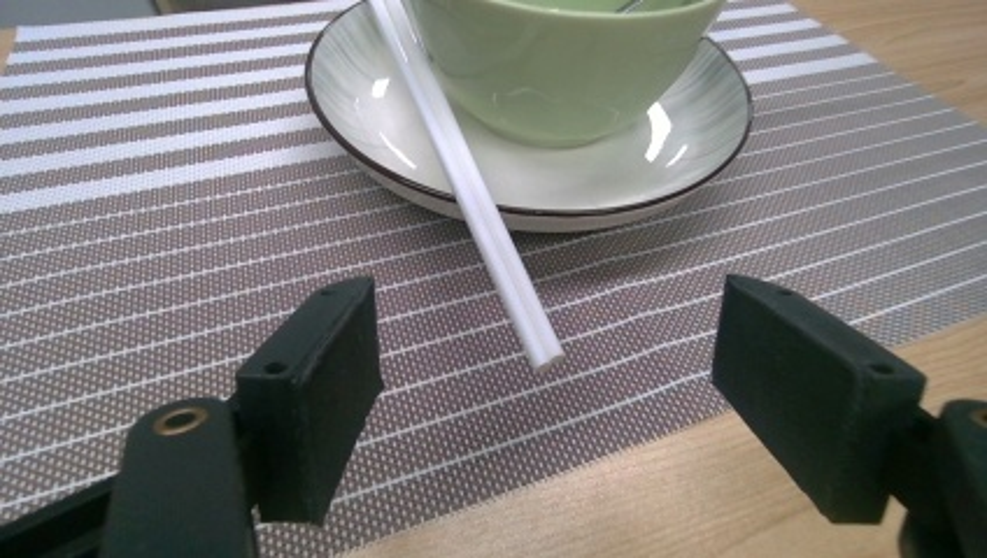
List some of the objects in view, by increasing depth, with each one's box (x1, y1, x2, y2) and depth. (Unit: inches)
1. white plastic stick: [370, 0, 563, 370], 5.3 in
2. light green bowl: [407, 0, 724, 146], 6.5 in
3. striped woven placemat: [0, 0, 987, 556], 7.7 in
4. white plate: [305, 2, 752, 233], 8.5 in

